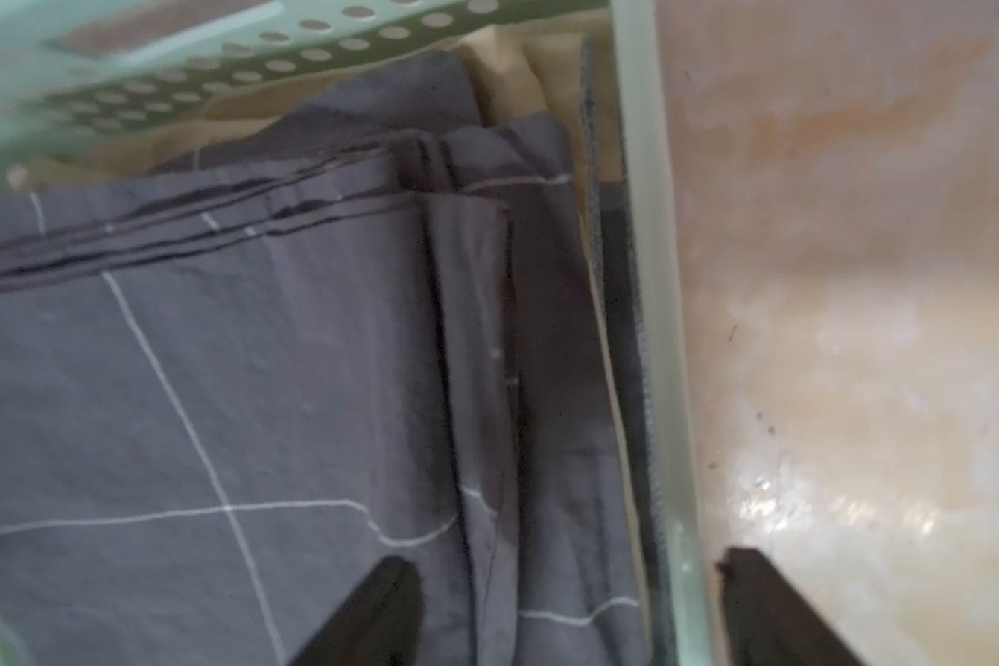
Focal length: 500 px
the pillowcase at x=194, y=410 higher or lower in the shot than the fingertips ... higher
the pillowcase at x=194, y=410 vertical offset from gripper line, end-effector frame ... 0.8cm up
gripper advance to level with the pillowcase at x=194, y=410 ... 4.2cm
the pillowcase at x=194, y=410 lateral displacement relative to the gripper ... 9.6cm left
